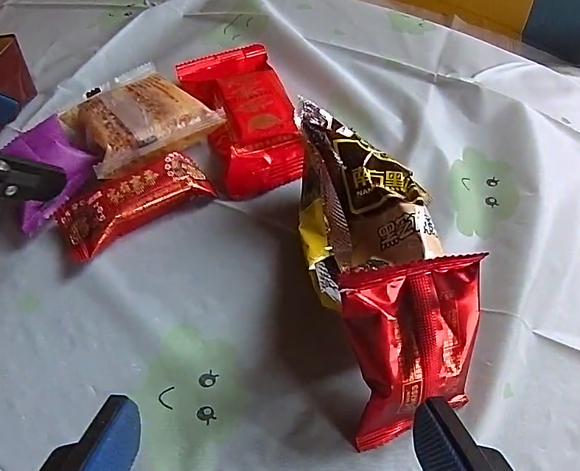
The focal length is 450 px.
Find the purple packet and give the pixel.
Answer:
(72, 162)

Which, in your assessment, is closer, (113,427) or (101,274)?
(113,427)

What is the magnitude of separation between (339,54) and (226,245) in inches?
6.91

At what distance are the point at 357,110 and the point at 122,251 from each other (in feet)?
0.54

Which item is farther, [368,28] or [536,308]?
[368,28]

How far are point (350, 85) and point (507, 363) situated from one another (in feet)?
0.64

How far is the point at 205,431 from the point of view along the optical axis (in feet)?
0.55

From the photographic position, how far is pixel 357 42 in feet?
1.05

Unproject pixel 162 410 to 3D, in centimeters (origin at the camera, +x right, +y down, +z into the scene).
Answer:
(-5.2, 7.1, 17.1)

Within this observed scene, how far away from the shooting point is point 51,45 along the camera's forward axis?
33.1 cm

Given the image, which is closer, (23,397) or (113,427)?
(113,427)

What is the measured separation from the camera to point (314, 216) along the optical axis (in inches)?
8.26

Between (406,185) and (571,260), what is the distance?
11.2cm

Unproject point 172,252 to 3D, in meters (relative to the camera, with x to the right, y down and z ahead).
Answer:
(-0.057, 0.008, 0.214)

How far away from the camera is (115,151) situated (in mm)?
219

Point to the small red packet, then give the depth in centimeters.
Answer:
(416,340), 14.8 centimeters

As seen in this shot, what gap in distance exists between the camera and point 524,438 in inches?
6.58

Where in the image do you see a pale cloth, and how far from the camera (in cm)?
(574, 178), 25.3 cm

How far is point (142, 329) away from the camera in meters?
0.19

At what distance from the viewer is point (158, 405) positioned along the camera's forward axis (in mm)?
172
